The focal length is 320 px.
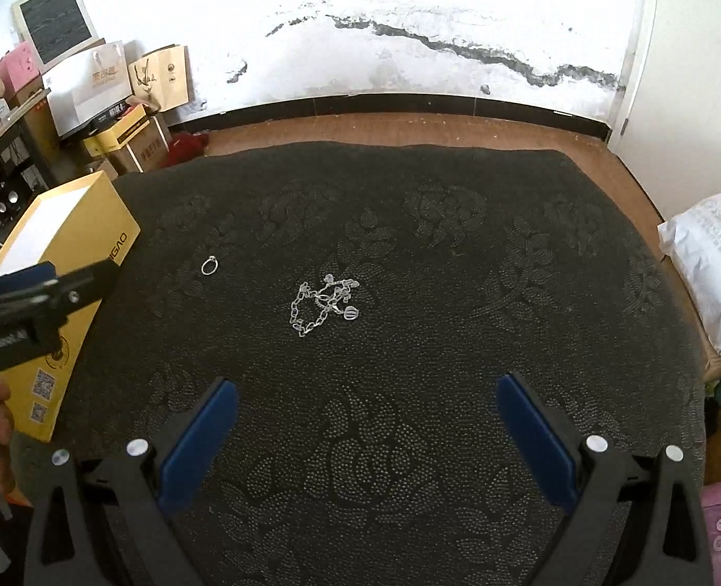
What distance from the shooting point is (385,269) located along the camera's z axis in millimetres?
284

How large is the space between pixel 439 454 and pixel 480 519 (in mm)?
58

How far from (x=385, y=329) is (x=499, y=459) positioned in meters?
0.134

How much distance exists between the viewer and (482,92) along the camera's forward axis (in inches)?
48.85

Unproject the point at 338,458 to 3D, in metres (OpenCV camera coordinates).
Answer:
(-0.016, 0.113, 0.197)

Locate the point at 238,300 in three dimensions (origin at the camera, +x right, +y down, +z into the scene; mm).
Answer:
(-112, 7, 278)

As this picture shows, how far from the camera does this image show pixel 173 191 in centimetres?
40.2

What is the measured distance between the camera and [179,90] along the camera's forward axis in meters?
1.173

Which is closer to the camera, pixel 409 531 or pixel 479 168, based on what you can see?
pixel 409 531

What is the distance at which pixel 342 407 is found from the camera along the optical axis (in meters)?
0.218

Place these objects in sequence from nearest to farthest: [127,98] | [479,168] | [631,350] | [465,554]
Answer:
[465,554] < [631,350] < [479,168] < [127,98]

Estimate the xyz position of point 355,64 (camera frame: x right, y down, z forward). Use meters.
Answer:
(-0.033, -1.059, 1.205)

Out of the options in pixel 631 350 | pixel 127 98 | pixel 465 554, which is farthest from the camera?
pixel 127 98

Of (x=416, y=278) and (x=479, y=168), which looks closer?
(x=416, y=278)

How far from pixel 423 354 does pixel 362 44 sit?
1.461m

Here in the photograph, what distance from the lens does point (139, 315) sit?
0.278 m

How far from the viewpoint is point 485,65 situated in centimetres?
112.0

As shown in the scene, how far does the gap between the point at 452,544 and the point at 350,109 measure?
1.646m

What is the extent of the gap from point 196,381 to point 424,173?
1.091 feet

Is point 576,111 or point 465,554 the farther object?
point 576,111

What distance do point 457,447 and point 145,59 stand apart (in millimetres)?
1843

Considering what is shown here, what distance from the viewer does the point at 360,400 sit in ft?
0.722

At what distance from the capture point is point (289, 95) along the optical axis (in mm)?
1347
